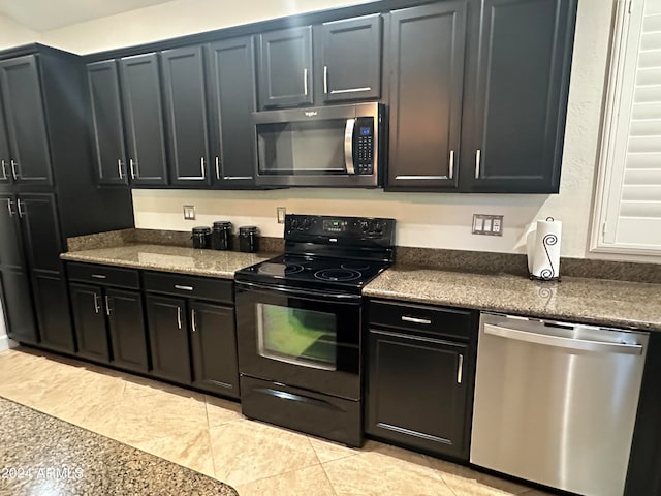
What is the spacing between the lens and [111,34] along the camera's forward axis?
3217 mm

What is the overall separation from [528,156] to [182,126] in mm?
2229

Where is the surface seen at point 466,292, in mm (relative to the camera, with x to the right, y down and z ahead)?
(684, 226, 1939)

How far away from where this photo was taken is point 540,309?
1.70 m

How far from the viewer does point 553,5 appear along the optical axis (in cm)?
176

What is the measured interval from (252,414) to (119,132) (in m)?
2.31

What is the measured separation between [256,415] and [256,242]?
4.01 feet

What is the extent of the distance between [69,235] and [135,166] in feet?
2.47

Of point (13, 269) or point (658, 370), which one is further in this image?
point (13, 269)

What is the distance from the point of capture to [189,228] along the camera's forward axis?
10.7 feet

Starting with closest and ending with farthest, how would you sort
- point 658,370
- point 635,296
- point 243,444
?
point 658,370 → point 635,296 → point 243,444

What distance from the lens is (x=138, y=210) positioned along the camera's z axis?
136 inches

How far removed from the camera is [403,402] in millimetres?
2053

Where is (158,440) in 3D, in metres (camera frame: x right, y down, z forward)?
(-1.02, 1.14, 2.27)

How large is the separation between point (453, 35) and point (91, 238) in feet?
9.91

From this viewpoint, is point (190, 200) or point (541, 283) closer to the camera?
point (541, 283)

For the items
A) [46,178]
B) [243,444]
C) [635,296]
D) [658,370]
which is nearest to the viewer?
[658,370]

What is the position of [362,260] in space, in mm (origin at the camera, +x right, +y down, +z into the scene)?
(210, 86, 2564)

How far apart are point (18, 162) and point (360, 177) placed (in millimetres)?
2760

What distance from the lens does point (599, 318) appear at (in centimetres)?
159

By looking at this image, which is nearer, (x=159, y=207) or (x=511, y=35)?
(x=511, y=35)

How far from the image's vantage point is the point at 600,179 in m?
2.02

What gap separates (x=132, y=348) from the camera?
2854 mm
